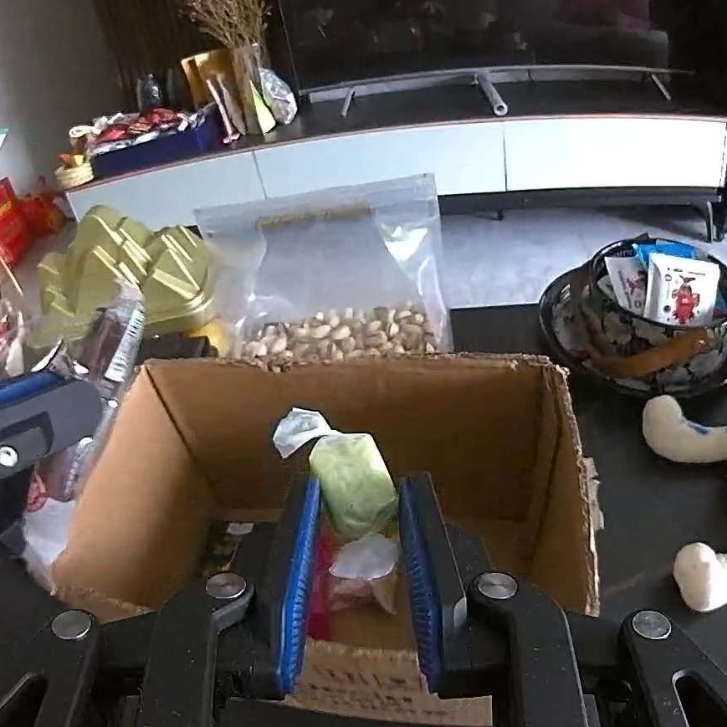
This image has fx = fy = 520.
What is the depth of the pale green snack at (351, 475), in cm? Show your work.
True size: about 2.6 cm
Edge pixels: (335, 433), (372, 530)
Size in pixels = sqrt((372 - 335)^2 + (530 - 433)^2) = 104 px
Depth = focal length * true size / size in pixels = 520 * 2.6 / 104 = 13.0 cm
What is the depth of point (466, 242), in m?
1.387
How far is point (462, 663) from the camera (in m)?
0.065
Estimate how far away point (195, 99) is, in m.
1.404
